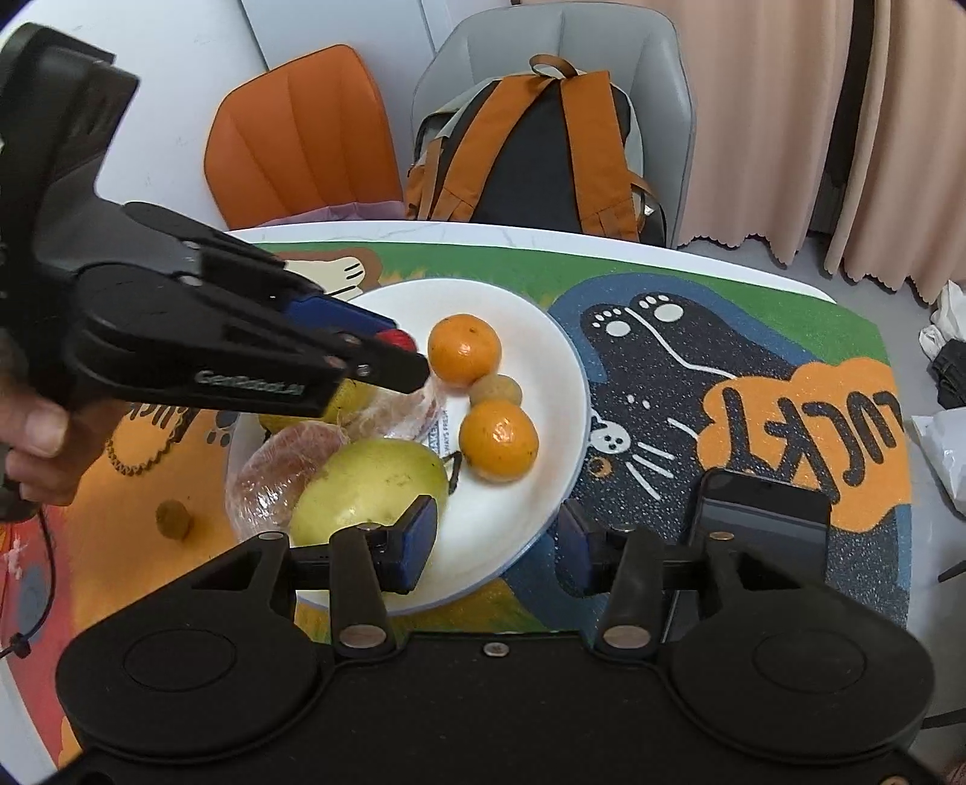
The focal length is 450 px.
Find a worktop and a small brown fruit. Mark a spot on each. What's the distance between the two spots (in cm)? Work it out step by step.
Worktop: at (712, 284), depth ~ 29.5 cm
Small brown fruit: at (494, 389), depth ~ 23.5 cm
Gap in the image plane ~ 17.8 cm
Depth gap = 29.5 - 23.5 = 6.0 cm
Straight-line distance = sqrt(gap in the image plane**2 + depth gap**2) = sqrt(17.8**2 + 6.0**2) = 18.8 cm
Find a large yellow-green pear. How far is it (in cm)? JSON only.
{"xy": [369, 483], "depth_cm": 17.6}
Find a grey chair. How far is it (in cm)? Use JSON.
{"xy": [542, 35], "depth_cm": 54.6}
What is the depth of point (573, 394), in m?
0.218
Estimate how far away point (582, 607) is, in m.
0.192
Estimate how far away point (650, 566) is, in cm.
7.8
